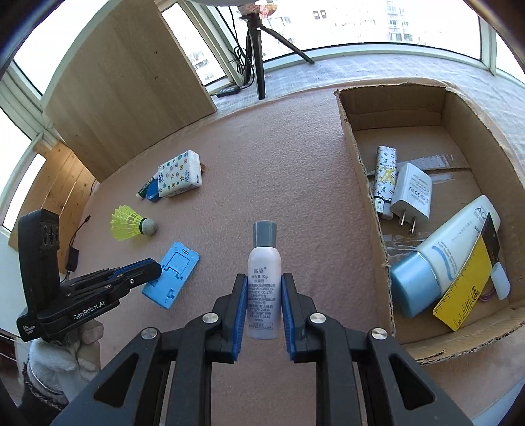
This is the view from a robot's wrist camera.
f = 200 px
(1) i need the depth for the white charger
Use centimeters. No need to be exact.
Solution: 14 cm
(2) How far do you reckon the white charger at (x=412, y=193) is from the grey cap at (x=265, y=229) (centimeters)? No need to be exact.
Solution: 13 cm
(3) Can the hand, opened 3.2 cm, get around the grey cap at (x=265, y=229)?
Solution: yes
